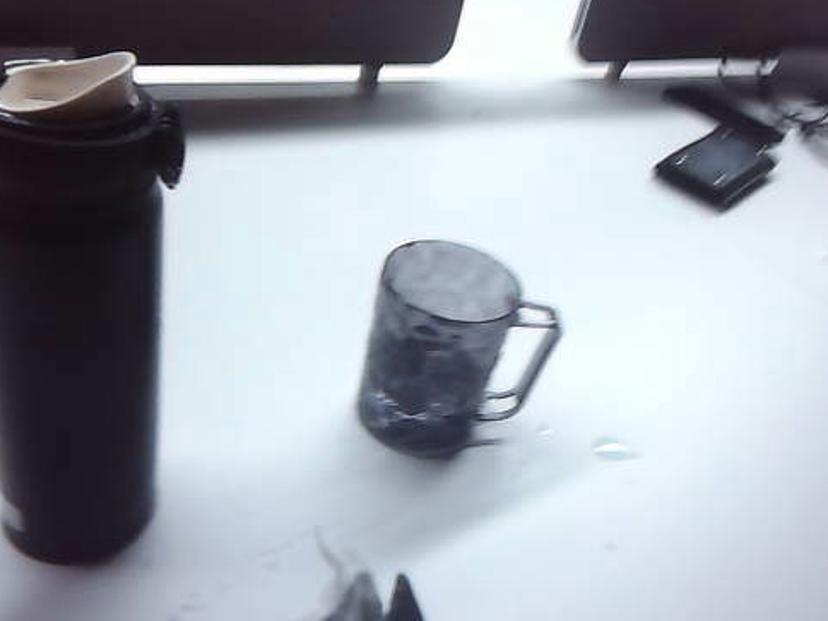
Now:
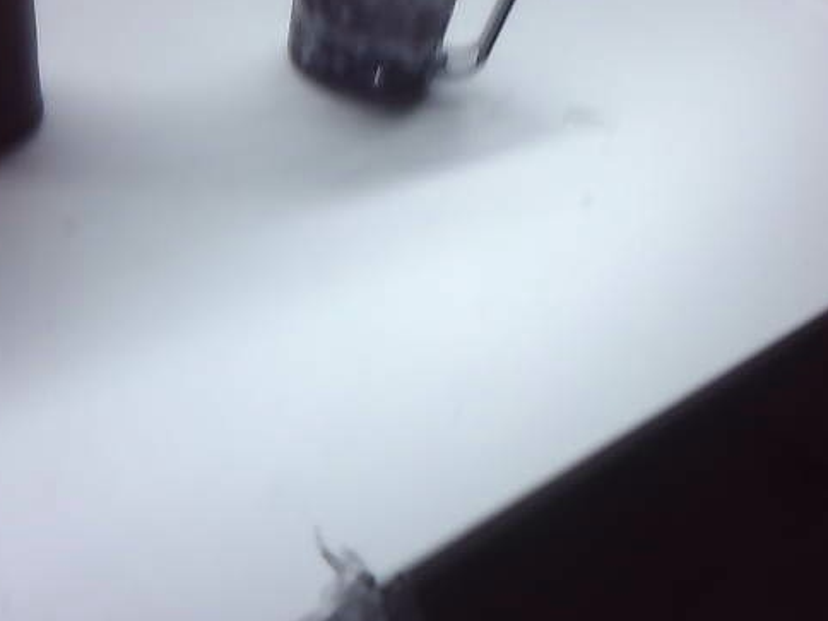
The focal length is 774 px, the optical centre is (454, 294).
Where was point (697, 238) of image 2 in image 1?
[721, 579]
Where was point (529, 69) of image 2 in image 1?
[566, 393]
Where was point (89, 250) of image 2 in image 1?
out of view
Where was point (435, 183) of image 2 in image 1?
[479, 537]
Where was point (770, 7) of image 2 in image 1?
[794, 290]
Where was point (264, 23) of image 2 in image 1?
[338, 372]
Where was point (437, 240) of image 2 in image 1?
[480, 604]
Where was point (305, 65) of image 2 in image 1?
[371, 427]
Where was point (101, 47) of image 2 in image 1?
[207, 417]
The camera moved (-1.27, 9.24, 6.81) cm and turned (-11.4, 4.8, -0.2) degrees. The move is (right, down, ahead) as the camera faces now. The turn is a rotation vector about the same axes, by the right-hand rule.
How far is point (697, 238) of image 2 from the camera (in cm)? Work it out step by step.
In image 1: (721, 579)
Lens distortion: small
With the camera's turn undone = (721, 579) rotated by (11.4, -4.8, 0.2) degrees = (638, 410)
Parallax in y = 410 − 238 = 172 px
Pixels from centre = 410 − 294 = 116 px
Depth = (focal length × move down − pixels from centre × move ahead) ÷ parallax = (774 × 9.24 − 116 × 6.81) ÷ 172 = (7151.76 − 789.96) ÷ 172 = 6361.8 ÷ 172 = 37.0 cm
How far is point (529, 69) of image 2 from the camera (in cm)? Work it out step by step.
In image 1: (566, 393)
Lens distortion: small
With the camera's turn undone = (566, 393) rotated by (11.4, -4.8, 0.2) degrees = (500, 238)
Parallax in y = 238 − 69 = 169 px
Pixels from centre = 238 − 294 = -56 px
Depth = (focal length × move down − pixels from centre × move ahead) ÷ parallax = (774 × 9.24 − (-56) × 6.81) ÷ 169 = (7151.76 − (-381.36)) ÷ 169 = 7533.12 ÷ 169 = 44.6 cm
